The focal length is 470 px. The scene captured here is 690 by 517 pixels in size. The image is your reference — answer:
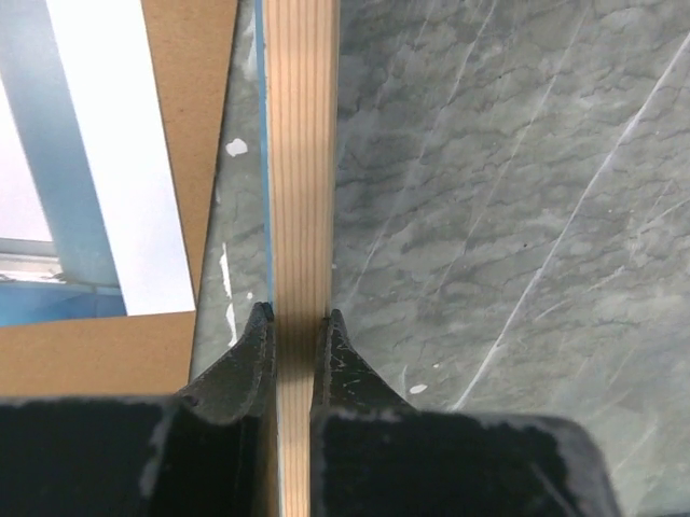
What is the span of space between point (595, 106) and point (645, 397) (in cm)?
17.1

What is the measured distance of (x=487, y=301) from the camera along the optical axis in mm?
212

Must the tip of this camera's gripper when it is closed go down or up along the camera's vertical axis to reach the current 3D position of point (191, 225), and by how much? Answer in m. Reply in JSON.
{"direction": "up", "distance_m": 0.030}

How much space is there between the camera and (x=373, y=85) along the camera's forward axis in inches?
6.39

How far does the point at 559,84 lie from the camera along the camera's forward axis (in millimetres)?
173

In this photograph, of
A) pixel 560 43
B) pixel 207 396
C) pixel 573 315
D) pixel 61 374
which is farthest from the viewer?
pixel 573 315

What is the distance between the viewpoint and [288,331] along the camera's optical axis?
0.12 m

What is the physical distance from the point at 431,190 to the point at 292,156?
8.8cm

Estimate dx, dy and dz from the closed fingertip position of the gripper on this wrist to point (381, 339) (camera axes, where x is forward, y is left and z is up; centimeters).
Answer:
(6.3, -2.8, -1.9)

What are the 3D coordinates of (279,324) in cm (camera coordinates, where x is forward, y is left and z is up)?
(12.4, 1.7, -1.8)

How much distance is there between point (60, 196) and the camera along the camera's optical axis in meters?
0.16

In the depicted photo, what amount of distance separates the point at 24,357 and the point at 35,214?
0.209 feet

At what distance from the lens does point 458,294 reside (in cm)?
20.8

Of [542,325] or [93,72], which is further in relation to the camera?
[542,325]

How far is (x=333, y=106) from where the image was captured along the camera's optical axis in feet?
0.35

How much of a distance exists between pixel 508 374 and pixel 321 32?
0.632 feet

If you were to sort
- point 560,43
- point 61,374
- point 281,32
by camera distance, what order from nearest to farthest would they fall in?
point 281,32
point 560,43
point 61,374

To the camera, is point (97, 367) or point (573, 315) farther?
point (573, 315)

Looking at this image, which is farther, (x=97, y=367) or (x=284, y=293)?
(x=97, y=367)

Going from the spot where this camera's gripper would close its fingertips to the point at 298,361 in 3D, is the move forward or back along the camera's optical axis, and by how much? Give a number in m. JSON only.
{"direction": "back", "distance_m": 0.051}

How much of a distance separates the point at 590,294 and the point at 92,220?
0.21m

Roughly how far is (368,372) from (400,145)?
10.4 centimetres

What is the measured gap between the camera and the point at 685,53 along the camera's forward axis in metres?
0.18

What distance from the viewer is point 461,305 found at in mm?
211

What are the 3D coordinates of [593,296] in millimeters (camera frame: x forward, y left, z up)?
(221, -116, -18)

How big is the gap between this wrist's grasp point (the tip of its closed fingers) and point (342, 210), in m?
0.05

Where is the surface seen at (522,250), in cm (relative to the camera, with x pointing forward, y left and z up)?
(20.3, -7.6, 0.3)
